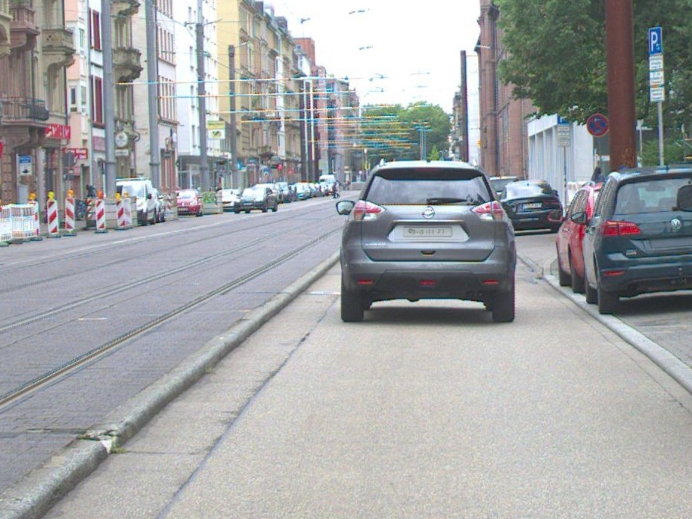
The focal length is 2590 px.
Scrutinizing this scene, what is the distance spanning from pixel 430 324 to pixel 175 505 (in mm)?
14862

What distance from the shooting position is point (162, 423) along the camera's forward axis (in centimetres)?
1565

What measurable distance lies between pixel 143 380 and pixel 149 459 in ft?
13.9

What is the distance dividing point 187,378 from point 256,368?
228 centimetres

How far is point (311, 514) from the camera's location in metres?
11.8

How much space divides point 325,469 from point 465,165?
1342 cm

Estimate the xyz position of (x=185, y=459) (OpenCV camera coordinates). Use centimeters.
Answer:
(-87, 108, 1412)

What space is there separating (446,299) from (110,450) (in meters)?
12.6

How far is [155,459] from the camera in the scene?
14.1 meters

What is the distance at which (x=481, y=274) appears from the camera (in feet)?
84.4

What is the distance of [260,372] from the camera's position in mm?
20357

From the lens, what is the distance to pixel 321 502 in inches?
480

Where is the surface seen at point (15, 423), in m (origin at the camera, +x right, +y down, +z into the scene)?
(-1.91, 0.94, 15.12)

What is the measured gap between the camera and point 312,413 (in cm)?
1684

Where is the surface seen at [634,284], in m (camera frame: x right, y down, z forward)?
(3.13, 0.27, 28.11)

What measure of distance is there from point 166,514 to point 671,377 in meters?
8.48

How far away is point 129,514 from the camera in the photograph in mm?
11911

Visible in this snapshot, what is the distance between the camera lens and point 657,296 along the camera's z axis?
28.7m
